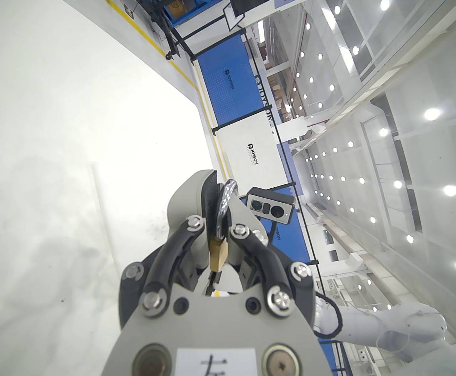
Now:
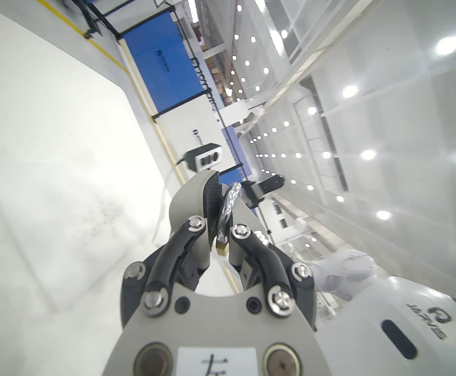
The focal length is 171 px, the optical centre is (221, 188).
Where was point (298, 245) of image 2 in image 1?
[348, 285]
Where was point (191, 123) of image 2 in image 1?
[248, 137]
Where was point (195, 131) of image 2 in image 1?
[250, 145]
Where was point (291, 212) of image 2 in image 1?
[345, 244]
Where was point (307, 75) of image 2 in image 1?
[380, 93]
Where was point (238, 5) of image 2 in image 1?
[307, 24]
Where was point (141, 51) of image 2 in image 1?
[210, 71]
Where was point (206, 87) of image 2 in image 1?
[266, 103]
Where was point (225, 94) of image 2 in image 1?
[284, 111]
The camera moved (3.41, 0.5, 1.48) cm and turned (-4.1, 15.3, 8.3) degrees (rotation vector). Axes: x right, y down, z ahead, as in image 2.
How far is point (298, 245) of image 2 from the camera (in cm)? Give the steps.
In image 1: (348, 285)
Lens distortion: too large to triangulate
Estimated depth: about 642.0 cm
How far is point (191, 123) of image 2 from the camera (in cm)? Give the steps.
In image 1: (248, 137)
Lens distortion: small
Without the rotation = (248, 137) rotated by (4.1, -15.3, -8.3) degrees = (194, 123)
Parallax in x = 194 - 191 = 3 px, too small to triangulate
Estimated depth: about 302.4 cm
